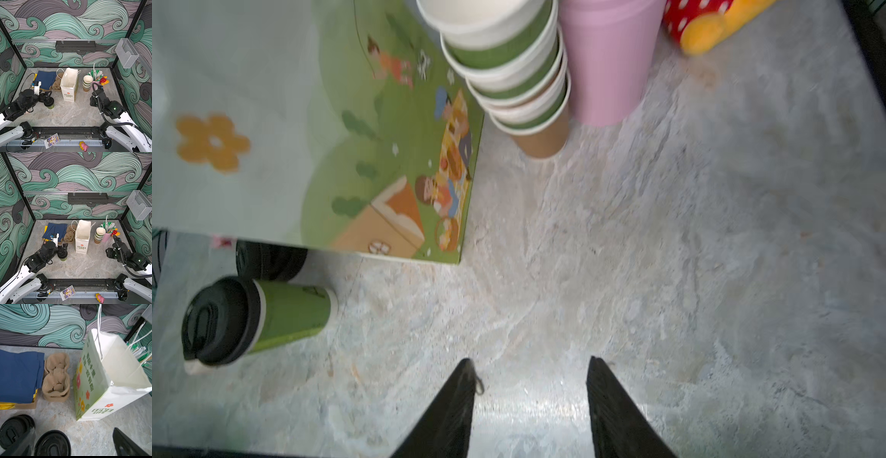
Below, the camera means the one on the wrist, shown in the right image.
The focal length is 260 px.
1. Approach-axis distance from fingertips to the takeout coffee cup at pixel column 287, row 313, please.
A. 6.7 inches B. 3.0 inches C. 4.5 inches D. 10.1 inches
A.
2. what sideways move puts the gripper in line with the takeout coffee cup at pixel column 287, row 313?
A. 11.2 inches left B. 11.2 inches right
A.
